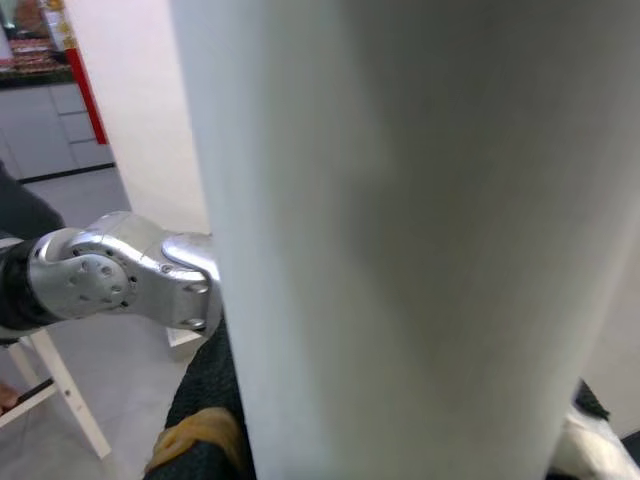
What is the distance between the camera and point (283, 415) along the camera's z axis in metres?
0.07

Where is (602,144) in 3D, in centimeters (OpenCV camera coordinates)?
(3.2, -1.0, 4.8)

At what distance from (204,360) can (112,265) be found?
187 mm

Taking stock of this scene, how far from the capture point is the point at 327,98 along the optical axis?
0.05m

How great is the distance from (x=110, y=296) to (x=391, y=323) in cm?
22.7

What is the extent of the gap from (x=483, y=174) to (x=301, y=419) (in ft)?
0.15

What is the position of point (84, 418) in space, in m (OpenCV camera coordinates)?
(-0.566, 0.433, 0.959)

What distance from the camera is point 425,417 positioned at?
6.0 centimetres

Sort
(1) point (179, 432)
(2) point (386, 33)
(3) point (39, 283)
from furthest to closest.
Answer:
(3) point (39, 283), (1) point (179, 432), (2) point (386, 33)

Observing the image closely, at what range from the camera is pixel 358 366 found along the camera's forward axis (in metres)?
0.06

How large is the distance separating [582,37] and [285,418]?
0.07 meters

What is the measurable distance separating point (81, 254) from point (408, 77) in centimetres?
24.5

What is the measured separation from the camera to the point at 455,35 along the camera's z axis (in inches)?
1.75

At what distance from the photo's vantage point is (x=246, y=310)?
0.204 feet

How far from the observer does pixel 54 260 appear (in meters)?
0.24

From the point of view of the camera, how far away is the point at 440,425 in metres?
0.06

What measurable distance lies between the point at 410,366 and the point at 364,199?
2.4 cm

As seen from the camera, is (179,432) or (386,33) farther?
(179,432)

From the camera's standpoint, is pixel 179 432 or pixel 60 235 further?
pixel 60 235

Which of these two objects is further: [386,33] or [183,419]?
[183,419]

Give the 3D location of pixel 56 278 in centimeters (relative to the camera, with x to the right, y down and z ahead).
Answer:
(-15.7, 2.6, 23.8)

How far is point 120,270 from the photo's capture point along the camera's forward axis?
23.3 centimetres

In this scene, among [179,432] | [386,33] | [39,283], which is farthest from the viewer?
[39,283]
